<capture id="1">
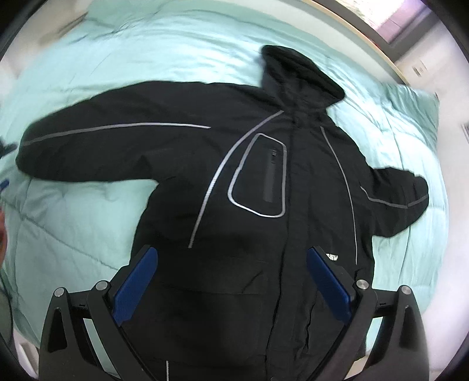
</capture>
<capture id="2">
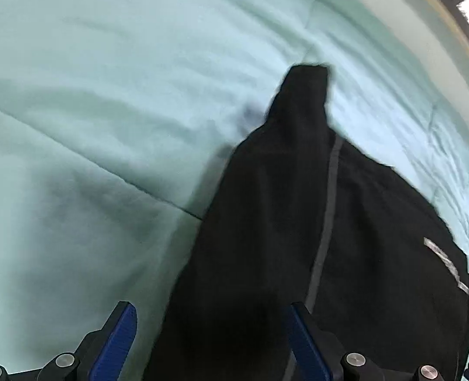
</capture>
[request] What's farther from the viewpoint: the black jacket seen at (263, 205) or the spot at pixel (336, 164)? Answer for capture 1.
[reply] the spot at pixel (336, 164)
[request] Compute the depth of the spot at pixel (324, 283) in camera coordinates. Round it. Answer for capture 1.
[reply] ~3 inches
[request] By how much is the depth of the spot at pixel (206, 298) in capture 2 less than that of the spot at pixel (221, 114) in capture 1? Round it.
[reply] 8 inches
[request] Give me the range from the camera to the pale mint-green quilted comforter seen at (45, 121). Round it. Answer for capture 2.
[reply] ~7 inches
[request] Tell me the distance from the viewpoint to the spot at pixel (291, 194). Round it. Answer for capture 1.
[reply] ~13 inches
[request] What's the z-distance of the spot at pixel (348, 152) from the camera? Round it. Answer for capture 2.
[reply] ~9 inches
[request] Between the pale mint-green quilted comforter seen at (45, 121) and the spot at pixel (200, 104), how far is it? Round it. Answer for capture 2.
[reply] ~5 inches
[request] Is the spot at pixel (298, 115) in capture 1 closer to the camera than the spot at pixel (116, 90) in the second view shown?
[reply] no
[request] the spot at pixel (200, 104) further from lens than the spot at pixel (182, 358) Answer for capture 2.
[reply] yes
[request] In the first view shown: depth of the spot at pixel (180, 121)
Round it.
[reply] ~12 inches
